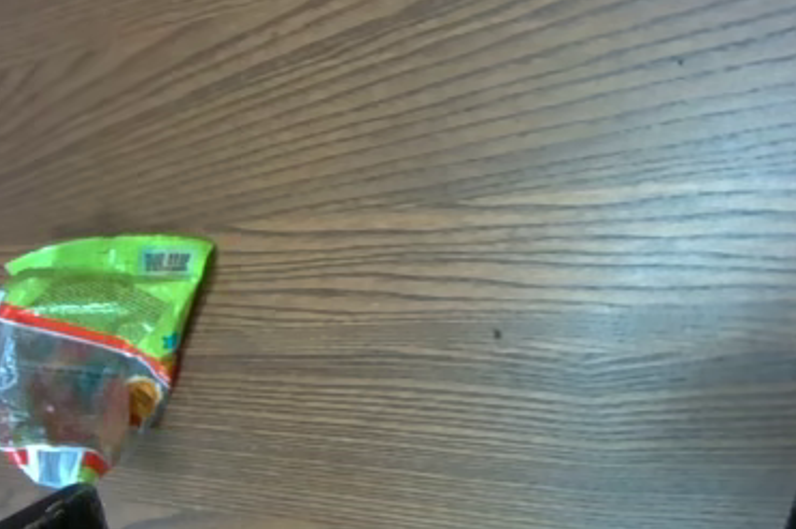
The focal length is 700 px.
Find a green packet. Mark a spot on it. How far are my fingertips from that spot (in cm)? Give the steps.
Where the fingertips would meet: at (439, 523), depth ≈ 9.5 cm
Green packet: at (63, 370), depth ≈ 37.1 cm
Ahead = object depth - fingertip depth = 37.1 - 9.5 = 27.6 cm
Right of the fingertips ≈ -20.2 cm
Down from the fingertips ≈ 2.0 cm
Total distance = √(ahead² + right² + down²) = √(27.6² + (-20.2)² + 2.0²) = 34.3 cm
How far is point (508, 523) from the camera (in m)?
0.324
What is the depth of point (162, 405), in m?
0.408
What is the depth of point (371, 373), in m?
0.354
